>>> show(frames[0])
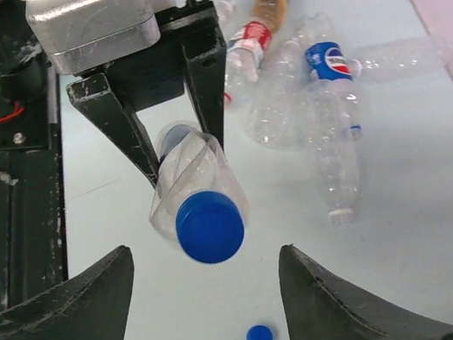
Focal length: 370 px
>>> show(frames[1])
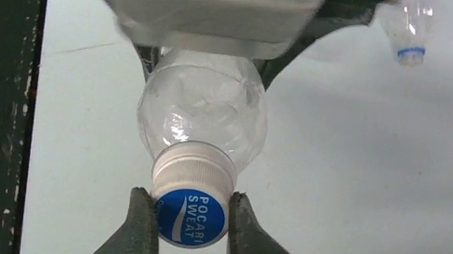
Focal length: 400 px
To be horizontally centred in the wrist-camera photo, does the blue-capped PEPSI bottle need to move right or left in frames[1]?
left
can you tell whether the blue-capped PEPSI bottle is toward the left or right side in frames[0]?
right
